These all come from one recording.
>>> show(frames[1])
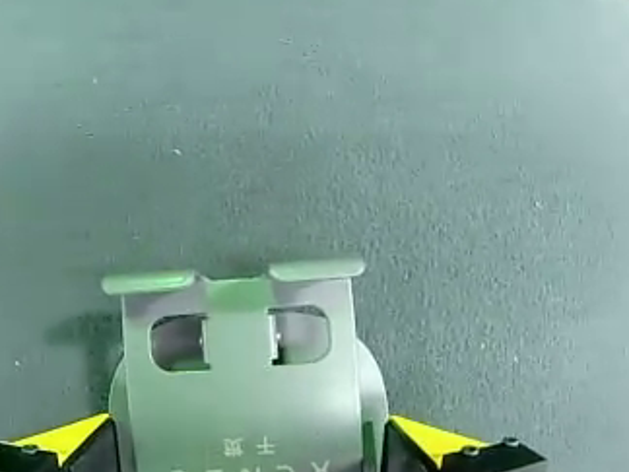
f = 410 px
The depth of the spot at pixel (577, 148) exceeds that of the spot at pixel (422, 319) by 27 mm.
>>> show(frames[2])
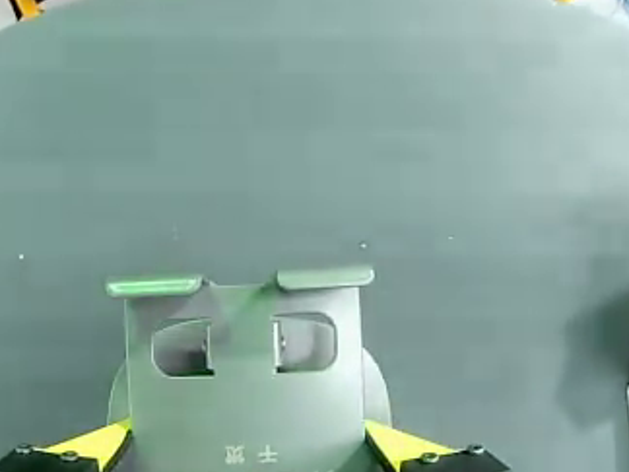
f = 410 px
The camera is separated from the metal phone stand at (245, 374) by 97 mm.
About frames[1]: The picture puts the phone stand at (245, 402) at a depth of 92 mm.
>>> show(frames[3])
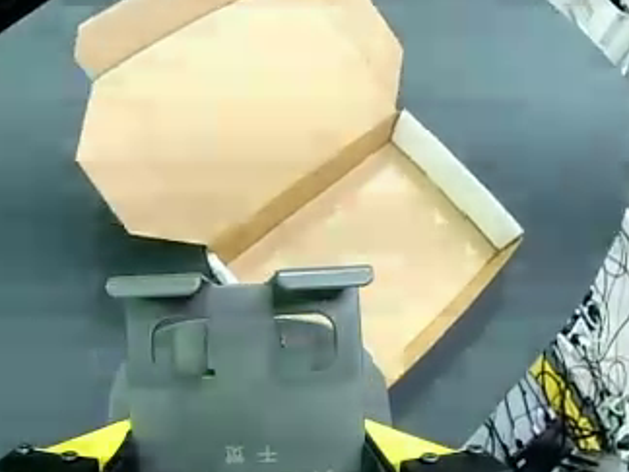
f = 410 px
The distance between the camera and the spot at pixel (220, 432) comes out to 87 mm.
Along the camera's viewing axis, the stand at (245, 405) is 90 mm out.
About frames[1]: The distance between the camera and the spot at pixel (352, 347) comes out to 98 mm.
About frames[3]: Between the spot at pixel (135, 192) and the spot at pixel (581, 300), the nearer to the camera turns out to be the spot at pixel (135, 192).
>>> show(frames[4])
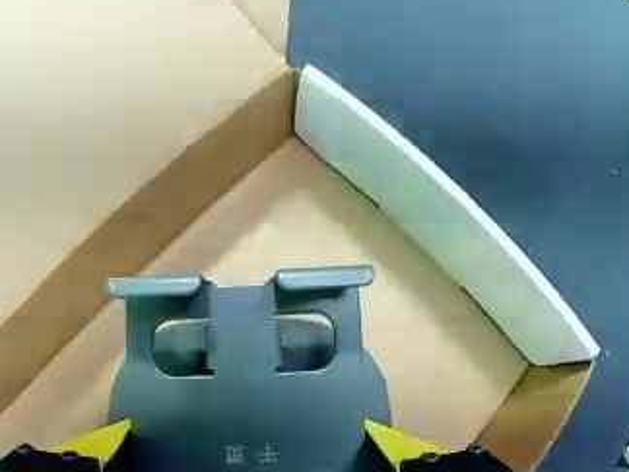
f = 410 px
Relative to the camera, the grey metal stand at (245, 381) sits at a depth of 93 mm.
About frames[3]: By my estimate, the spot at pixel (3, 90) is 344 mm from the camera.
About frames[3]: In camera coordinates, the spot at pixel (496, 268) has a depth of 293 mm.
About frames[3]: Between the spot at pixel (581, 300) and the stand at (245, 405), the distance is 369 mm.
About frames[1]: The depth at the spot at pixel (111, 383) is 103 mm.
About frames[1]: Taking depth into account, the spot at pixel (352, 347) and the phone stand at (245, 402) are 29 mm apart.
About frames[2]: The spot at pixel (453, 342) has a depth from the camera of 243 mm.
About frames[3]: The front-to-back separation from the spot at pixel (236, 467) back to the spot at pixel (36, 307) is 187 mm.
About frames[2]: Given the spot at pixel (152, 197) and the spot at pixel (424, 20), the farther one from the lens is the spot at pixel (424, 20).
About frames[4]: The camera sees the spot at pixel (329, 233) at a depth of 151 mm.
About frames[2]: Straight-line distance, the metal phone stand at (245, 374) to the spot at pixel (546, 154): 333 mm.
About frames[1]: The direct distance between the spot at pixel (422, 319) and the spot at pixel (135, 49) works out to 138 mm.
